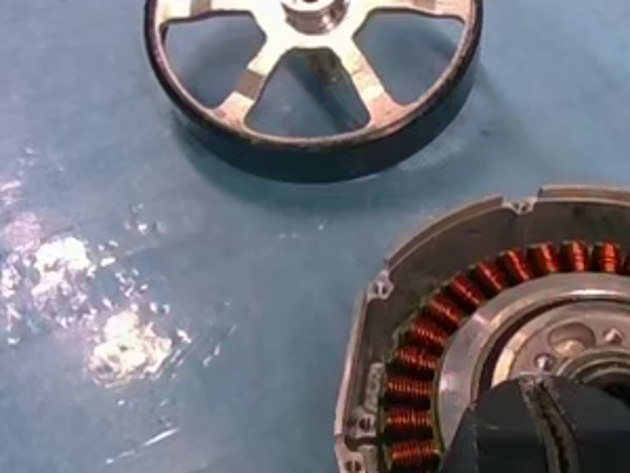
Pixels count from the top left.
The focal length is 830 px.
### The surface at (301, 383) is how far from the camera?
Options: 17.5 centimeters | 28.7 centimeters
17.5 centimeters

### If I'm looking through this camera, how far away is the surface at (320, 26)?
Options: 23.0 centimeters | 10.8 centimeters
23.0 centimeters

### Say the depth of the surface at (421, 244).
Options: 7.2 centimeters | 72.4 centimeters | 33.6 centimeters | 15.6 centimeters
15.6 centimeters

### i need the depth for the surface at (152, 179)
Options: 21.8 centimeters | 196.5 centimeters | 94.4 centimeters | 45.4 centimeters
21.8 centimeters

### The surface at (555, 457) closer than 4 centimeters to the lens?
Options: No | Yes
No

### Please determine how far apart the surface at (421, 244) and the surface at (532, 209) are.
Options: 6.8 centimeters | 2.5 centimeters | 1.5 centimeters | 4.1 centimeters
2.5 centimeters

